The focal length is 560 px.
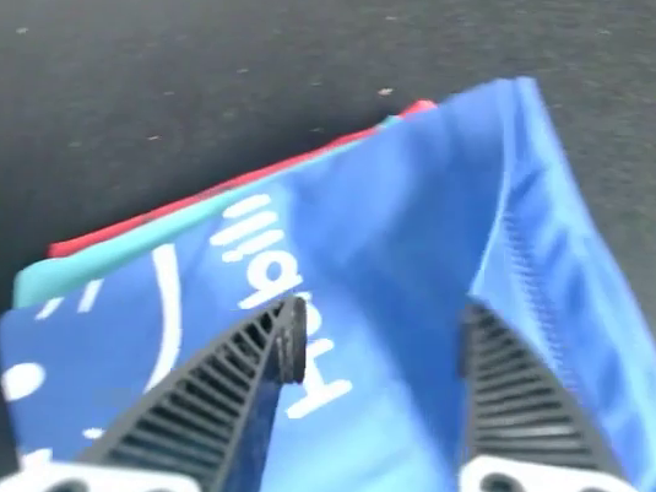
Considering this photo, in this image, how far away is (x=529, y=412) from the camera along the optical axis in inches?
3.68

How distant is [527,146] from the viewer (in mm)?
190

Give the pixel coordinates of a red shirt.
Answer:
(120, 230)

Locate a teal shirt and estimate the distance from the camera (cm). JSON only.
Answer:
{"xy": [70, 274], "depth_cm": 19.3}

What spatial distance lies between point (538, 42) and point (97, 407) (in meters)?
0.220

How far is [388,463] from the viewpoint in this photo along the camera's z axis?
0.571 ft

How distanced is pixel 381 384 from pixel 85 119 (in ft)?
0.568

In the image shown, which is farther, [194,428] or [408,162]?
[408,162]

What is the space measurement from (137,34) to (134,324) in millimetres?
145

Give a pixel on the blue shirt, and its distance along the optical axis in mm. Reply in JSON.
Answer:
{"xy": [401, 219], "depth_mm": 182}

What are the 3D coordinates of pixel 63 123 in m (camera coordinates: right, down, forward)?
(-0.118, -0.054, 0.245)

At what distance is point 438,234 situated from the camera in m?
0.182

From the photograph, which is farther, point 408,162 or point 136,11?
point 136,11

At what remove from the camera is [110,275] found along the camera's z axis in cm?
17.6

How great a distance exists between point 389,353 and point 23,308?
116 millimetres

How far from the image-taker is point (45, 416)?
0.167m

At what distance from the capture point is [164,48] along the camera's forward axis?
248mm

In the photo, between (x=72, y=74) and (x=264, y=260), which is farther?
(x=72, y=74)

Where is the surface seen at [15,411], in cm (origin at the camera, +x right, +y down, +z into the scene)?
(-9.3, 4.9, 16.8)

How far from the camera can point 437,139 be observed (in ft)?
0.607
